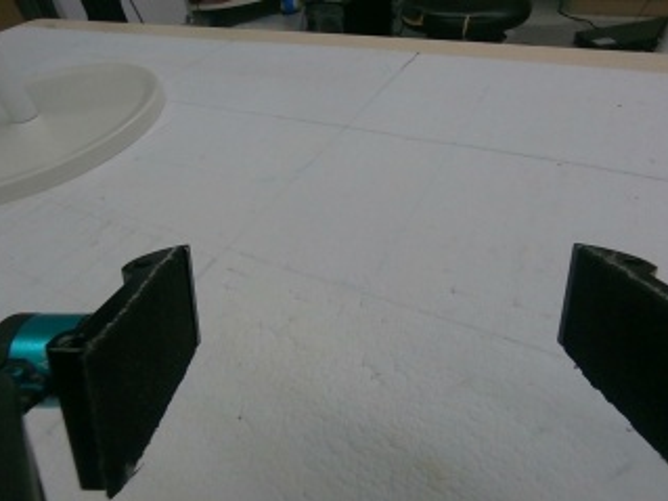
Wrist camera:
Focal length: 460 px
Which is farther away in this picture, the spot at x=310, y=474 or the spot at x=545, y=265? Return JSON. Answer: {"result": "spot at x=545, y=265"}
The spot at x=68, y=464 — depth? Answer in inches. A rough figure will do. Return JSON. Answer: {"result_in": 6}
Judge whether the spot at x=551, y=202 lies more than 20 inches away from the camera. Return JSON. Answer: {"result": false}
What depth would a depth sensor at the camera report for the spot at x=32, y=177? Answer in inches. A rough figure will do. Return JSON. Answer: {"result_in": 11}
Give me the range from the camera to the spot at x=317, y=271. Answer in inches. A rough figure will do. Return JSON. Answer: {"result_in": 8}
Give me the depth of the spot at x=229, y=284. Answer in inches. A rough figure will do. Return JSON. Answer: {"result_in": 8}
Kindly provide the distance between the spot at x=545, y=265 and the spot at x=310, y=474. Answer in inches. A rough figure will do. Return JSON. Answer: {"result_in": 5}
